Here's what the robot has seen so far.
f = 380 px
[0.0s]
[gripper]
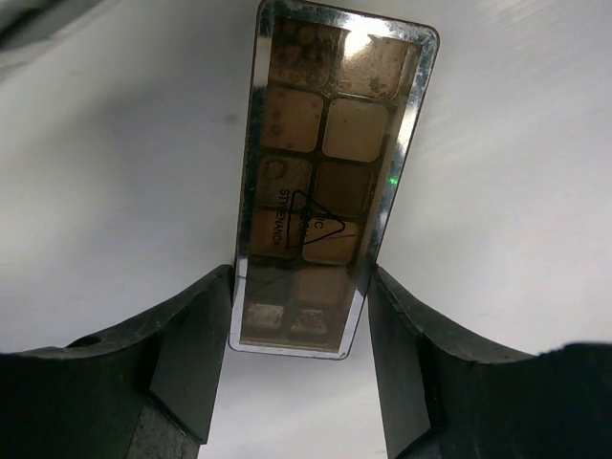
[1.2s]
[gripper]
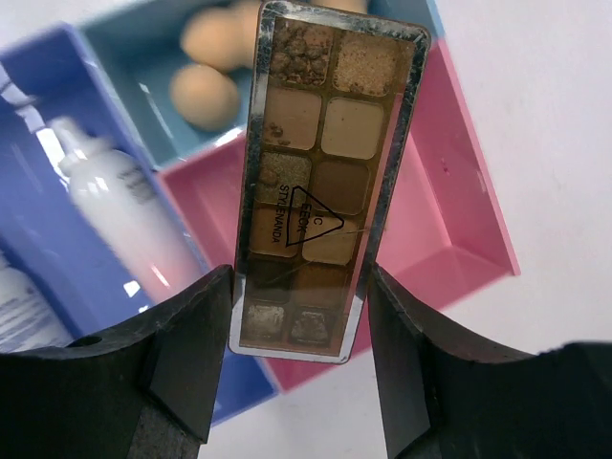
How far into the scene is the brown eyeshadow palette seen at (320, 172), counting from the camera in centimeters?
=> approximately 12.2 cm
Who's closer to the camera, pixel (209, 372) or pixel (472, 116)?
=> pixel (209, 372)
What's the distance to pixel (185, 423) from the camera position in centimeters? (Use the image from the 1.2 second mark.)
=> approximately 9.3 cm
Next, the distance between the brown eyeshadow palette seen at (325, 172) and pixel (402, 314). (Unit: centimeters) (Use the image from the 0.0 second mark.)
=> approximately 5.2 cm
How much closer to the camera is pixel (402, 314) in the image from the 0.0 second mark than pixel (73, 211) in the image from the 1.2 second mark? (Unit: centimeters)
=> 15.6 cm
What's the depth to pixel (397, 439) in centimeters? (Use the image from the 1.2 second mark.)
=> approximately 9.4 cm
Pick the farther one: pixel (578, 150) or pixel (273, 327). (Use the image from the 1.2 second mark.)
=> pixel (578, 150)
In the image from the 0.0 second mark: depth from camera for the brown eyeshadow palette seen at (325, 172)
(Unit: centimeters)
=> approximately 12.2 cm
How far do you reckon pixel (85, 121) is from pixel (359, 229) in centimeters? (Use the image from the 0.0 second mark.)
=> approximately 10.0 cm
